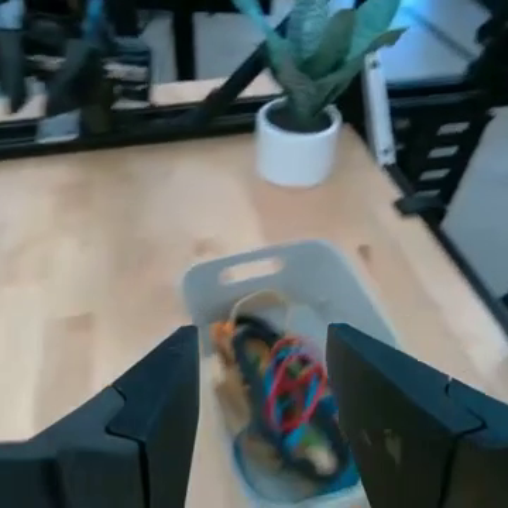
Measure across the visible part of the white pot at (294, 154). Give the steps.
Real span ≈ 9.4 cm
Edges: (256, 138), (334, 150)
Span in pixels = √((334 − 256)² + (150 − 138)²) = 79 px
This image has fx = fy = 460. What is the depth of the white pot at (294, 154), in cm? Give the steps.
Distance = focal length × real span ÷ span in pixels = 460 × 9.4 ÷ 79 = 54.7 cm
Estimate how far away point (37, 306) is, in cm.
43.7
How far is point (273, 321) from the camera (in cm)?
42.0
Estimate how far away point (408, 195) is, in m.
0.55
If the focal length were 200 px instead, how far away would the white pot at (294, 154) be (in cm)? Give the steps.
Distance = focal length × real span ÷ span in pixels = 200 × 9.4 ÷ 79 = 23.8 cm
